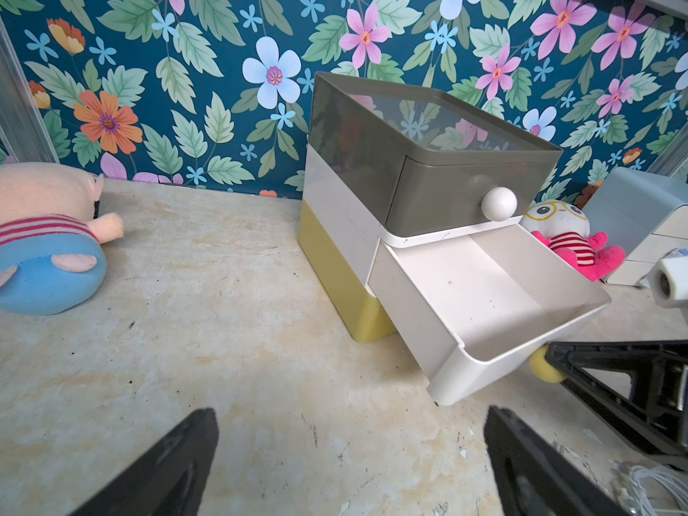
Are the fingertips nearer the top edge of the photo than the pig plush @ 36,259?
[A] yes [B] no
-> B
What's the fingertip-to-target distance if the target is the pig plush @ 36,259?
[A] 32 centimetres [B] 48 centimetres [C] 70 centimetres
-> A
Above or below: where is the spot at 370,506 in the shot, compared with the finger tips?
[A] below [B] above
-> A
